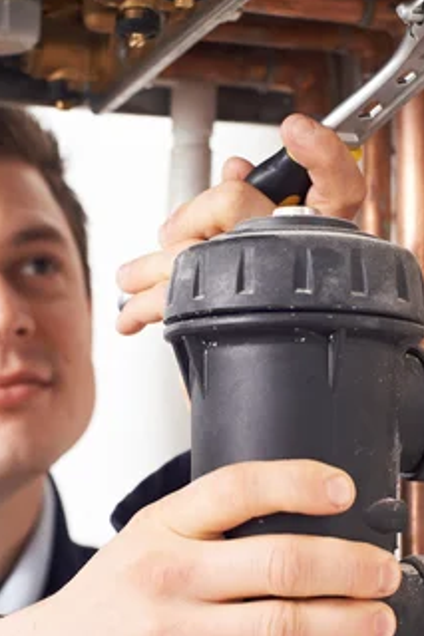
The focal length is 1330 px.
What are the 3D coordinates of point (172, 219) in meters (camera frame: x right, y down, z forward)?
(-0.02, -0.06, 0.76)

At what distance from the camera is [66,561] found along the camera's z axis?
1.05m

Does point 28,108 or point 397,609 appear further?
point 28,108

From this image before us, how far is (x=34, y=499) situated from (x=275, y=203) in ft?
1.41

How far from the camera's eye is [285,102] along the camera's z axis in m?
1.06

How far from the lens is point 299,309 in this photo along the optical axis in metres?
0.47

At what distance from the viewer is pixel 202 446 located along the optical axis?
0.50m

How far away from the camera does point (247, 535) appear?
0.47 m

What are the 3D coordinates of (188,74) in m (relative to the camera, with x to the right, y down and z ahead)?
(-0.02, -0.18, 0.97)

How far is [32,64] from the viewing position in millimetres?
936

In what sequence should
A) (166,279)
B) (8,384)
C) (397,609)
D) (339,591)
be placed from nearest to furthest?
(339,591)
(397,609)
(166,279)
(8,384)

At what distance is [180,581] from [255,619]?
1.2 inches

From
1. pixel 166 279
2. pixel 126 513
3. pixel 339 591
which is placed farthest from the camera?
pixel 126 513

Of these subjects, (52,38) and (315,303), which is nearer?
(315,303)

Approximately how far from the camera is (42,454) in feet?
3.48

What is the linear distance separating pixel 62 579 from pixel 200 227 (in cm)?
41

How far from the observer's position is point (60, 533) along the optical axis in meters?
1.06

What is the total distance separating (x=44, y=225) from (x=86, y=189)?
0.15 feet

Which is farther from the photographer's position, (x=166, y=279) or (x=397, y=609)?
(x=166, y=279)

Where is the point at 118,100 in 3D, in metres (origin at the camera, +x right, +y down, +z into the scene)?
(-0.07, -0.15, 0.94)

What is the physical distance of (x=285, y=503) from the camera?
1.49 ft

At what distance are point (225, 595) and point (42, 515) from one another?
0.64 m

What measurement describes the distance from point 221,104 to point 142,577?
25.2 inches
